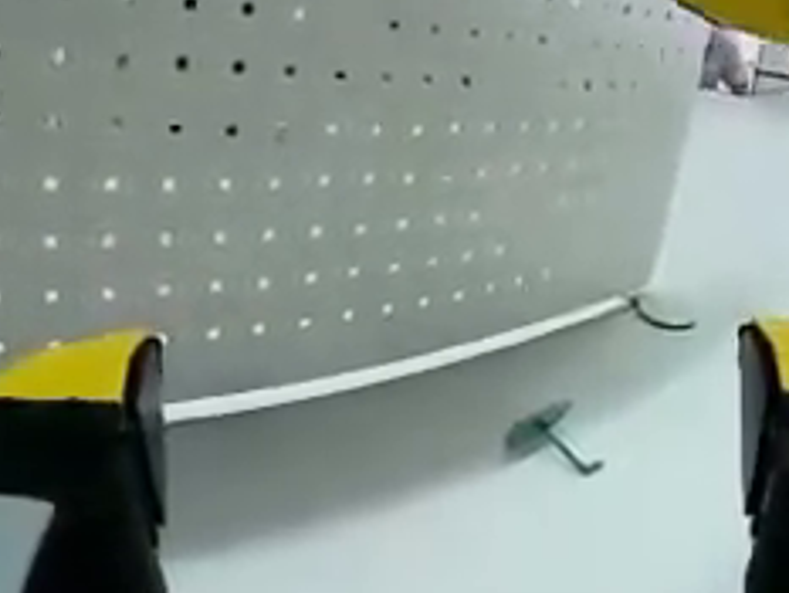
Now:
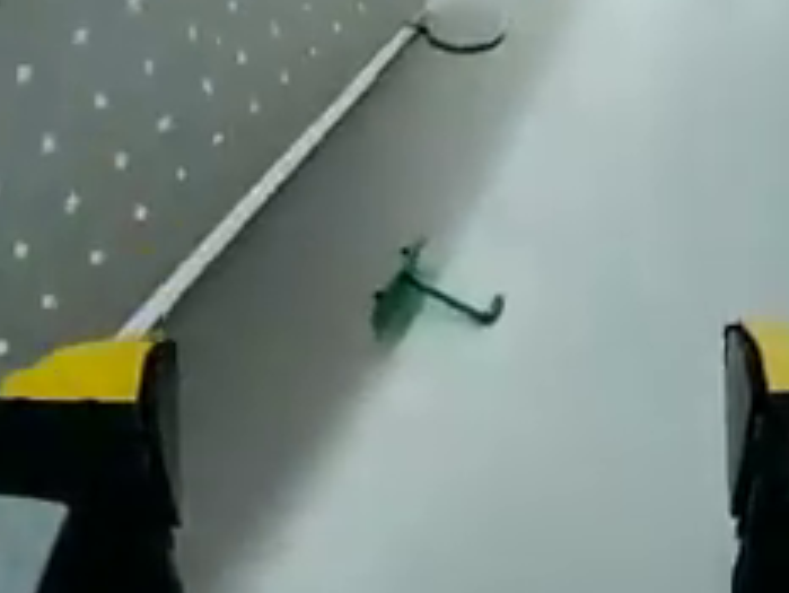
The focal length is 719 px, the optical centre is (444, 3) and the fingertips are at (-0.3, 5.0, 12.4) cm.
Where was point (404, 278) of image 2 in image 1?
[541, 424]
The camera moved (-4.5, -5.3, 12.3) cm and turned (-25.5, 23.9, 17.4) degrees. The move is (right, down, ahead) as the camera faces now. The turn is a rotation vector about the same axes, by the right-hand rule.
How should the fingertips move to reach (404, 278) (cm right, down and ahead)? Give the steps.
Match in image 1: (541, 424)
Lens distortion: too large to triangulate
Depth by eye: about 27.0 cm
Right of the camera: about -1.6 cm
Down from the camera: about 10.9 cm
Offset = (right, down, depth) - fingertips = (-1.6, 10.9, 27.0) - (-0.3, 5.0, 12.4) = (-1.3, 5.9, 14.6) cm
Is that point where the fingertips would close? no
